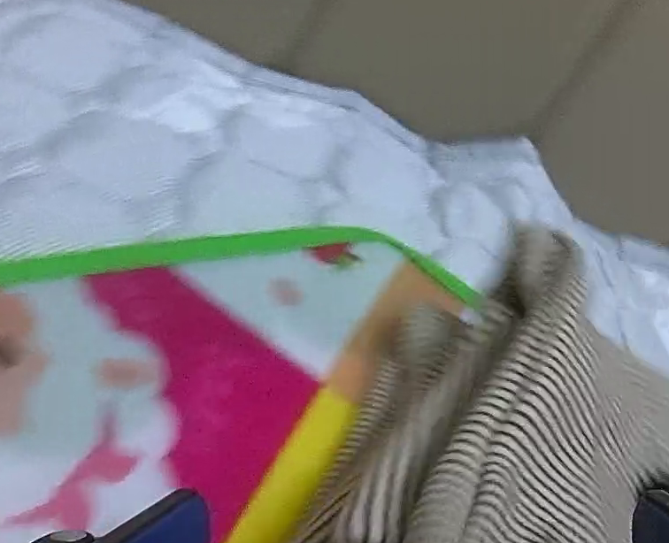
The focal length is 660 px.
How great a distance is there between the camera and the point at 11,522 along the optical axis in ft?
0.521

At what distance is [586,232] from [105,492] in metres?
0.432

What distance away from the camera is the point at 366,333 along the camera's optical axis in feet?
0.920

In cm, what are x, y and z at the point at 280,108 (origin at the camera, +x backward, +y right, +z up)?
(-40.6, -3.5, 10.2)

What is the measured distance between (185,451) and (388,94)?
32.4cm

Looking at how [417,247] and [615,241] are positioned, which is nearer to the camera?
[417,247]

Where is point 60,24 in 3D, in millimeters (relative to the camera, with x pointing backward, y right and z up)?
(-362, -169, 152)

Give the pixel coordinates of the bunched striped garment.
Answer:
(488, 460)

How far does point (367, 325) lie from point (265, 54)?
9.54 inches

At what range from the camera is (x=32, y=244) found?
0.787ft

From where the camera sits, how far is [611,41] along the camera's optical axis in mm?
430

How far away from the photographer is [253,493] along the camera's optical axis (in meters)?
0.203

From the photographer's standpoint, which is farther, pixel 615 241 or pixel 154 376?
pixel 615 241

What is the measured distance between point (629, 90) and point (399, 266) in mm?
264

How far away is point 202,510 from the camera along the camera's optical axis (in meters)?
0.128

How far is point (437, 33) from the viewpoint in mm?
433

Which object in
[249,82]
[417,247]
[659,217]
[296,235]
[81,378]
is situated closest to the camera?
[81,378]

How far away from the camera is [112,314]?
0.741ft
